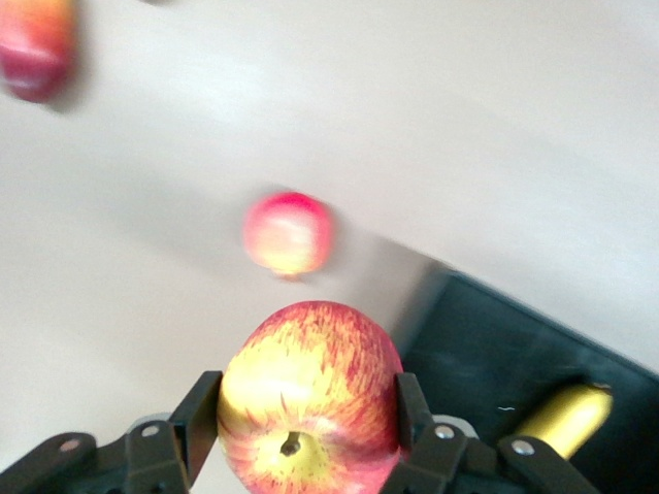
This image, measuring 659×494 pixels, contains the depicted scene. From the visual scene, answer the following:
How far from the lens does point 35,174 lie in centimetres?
45.6

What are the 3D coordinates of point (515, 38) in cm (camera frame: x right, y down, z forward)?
(17.2, -19.3, 36.8)

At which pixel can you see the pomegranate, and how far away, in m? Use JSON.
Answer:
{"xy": [289, 233], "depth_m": 0.355}

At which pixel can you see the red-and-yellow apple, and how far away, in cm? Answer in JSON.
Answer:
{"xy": [310, 380], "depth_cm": 13.4}

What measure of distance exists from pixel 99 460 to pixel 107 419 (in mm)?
477

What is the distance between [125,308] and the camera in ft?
1.538

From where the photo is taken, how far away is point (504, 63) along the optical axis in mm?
372

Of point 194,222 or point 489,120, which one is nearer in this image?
point 489,120

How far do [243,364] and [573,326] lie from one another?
0.384 meters

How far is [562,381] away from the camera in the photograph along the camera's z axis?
41.1 cm

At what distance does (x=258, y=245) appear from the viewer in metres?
0.369

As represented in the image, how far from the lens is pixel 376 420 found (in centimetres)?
13.6

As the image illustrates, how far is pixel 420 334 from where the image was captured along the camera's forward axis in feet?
1.386

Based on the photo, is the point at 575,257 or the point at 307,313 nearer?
the point at 307,313

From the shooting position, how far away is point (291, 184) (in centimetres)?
41.7

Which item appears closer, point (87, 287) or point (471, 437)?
point (471, 437)

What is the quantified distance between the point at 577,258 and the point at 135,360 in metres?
0.502

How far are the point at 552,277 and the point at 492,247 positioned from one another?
2.66 inches

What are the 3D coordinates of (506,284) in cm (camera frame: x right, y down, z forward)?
(18.1, 3.8, 40.4)
